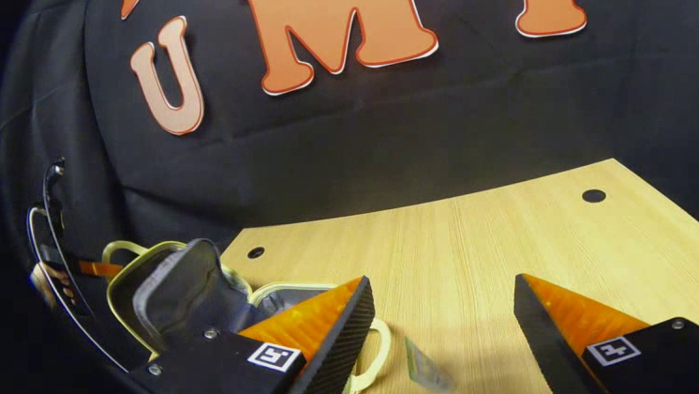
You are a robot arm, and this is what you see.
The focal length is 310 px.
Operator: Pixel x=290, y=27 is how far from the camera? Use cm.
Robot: around 47.4 cm
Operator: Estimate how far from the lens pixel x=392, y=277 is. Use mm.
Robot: around 535 mm
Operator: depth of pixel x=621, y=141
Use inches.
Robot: around 19.0 in
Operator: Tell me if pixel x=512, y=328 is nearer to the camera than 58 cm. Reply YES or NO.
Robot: YES
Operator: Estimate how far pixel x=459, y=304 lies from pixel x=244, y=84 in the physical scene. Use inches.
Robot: around 24.1 in
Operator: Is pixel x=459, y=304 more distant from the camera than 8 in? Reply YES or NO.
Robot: YES
